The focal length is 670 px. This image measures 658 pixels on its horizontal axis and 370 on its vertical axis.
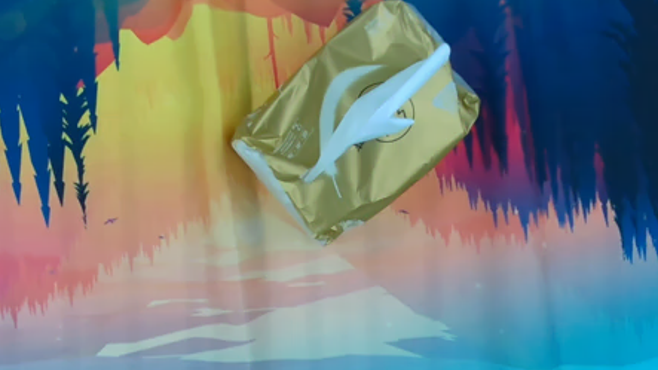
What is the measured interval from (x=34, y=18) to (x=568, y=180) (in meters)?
0.362

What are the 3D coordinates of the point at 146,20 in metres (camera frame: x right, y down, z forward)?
(-0.118, -0.106, 0.437)

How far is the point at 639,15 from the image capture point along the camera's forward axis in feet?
1.480

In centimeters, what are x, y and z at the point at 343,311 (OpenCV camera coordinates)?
(1.0, 8.3, 43.7)

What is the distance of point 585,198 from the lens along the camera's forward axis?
0.446 meters

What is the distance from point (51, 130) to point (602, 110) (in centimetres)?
35.9

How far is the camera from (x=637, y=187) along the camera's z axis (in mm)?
448

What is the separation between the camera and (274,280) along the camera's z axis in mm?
435

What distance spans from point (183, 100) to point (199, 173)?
0.048 m

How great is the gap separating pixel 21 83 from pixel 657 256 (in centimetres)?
42.9

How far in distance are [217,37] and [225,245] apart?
134mm

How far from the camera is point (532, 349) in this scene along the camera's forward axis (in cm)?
44.1

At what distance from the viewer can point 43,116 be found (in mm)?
434

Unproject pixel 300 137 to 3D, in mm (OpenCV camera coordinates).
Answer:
(-17, -28, 398)

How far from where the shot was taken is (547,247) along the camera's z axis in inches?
17.48

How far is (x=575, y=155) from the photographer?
0.447 m

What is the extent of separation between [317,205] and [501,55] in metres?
0.164

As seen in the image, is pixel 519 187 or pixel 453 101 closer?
pixel 453 101

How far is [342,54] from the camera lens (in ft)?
1.294
